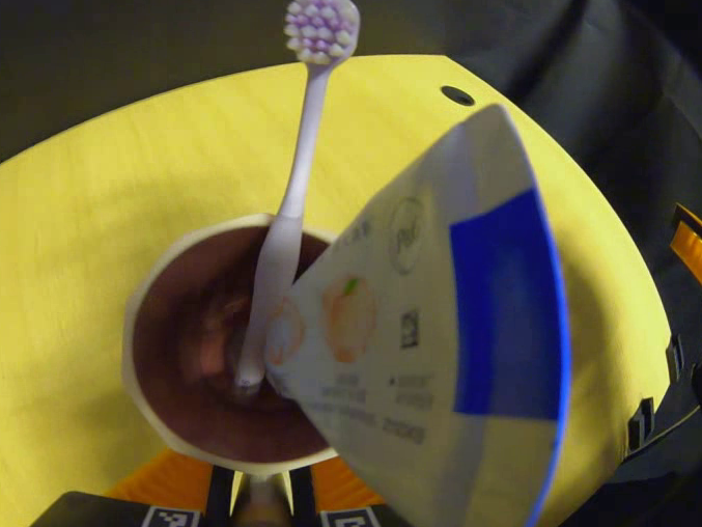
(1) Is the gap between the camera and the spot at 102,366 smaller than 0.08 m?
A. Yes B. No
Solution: B
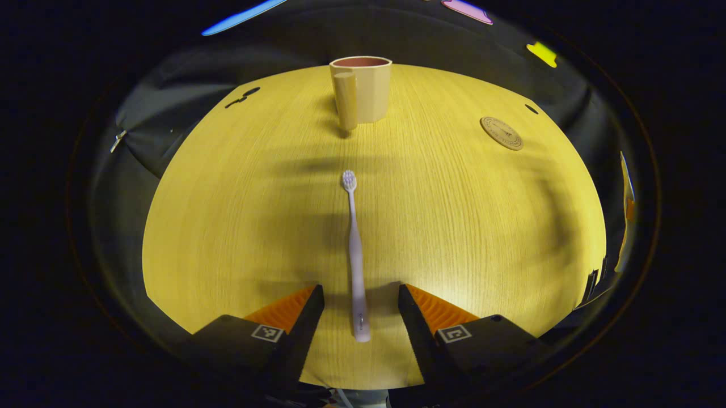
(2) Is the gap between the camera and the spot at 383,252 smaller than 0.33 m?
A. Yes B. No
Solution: A
